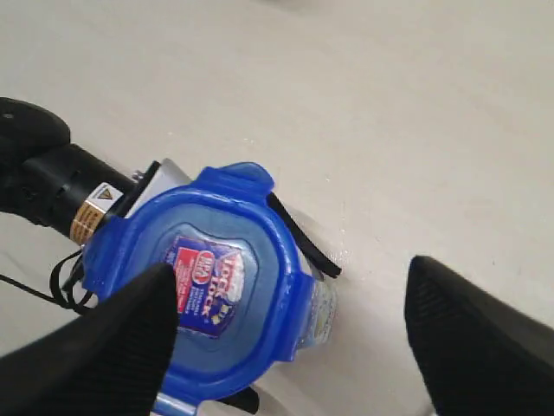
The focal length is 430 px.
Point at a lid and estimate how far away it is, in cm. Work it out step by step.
Position in the image: (245, 288)
Endpoints: (157, 196), (257, 377)
Span in the image = sqrt((257 - 157)^2 + (377 - 196)^2) = 207 px
True span ≈ 9.0 cm
Depth = focal length * true span / span in the image = 430 * 9.0 / 207 = 18.7 cm
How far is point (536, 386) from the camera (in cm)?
6.3
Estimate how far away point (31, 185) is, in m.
0.27
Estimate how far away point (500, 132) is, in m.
0.34
